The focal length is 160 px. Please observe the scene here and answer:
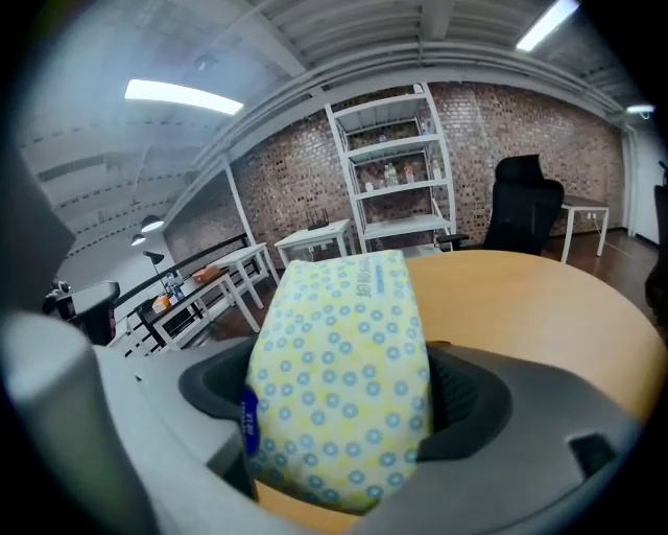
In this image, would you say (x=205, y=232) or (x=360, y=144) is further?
(x=205, y=232)

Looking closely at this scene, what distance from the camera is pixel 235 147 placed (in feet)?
6.876

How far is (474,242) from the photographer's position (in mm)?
1762

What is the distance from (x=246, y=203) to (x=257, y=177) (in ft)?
1.793

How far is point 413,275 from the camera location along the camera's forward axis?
1.529ft

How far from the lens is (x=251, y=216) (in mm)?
2663

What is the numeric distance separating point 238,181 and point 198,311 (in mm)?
2316

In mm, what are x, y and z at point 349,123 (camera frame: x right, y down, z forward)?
(137, -1544, 1375)

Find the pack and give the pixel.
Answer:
(339,367)

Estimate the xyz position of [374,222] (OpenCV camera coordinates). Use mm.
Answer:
(517, -589, 2089)

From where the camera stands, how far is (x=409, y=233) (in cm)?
200.4

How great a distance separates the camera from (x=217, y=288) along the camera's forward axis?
263.4 cm

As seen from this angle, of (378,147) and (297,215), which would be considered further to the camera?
(297,215)

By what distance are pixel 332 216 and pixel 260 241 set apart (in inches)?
61.39

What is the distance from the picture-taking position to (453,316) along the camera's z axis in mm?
282

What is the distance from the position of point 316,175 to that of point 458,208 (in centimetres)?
197.7

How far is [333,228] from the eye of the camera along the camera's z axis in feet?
5.264

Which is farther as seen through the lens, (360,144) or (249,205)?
(249,205)

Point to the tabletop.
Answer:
[543, 304]
